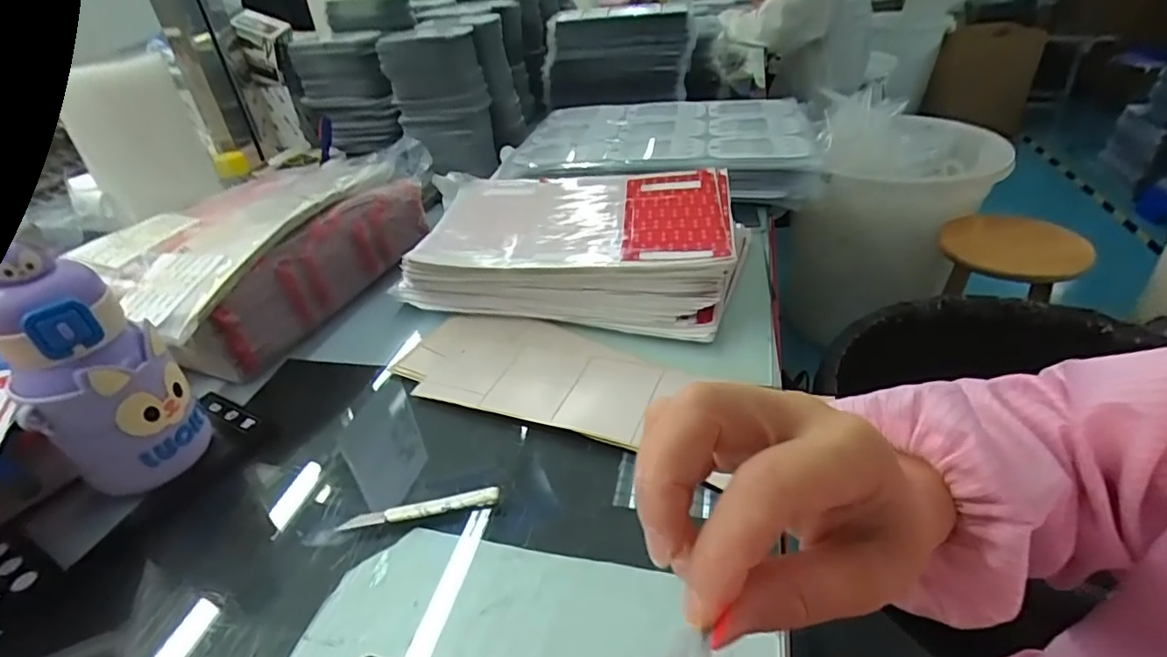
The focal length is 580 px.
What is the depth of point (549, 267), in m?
0.598
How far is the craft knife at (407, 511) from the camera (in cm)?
40.4
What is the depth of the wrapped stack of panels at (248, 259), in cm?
65.8
